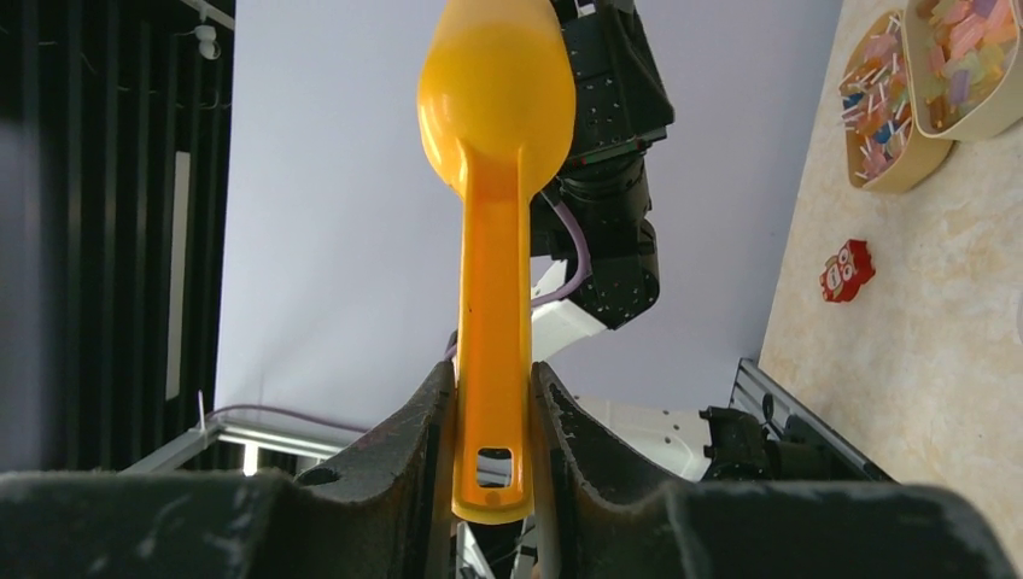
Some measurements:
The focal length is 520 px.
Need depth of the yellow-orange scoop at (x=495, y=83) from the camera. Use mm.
Looks like 167 mm.

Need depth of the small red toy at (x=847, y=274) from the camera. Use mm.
Looks like 578 mm.

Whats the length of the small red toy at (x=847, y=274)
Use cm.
Maybe 7.1 cm.

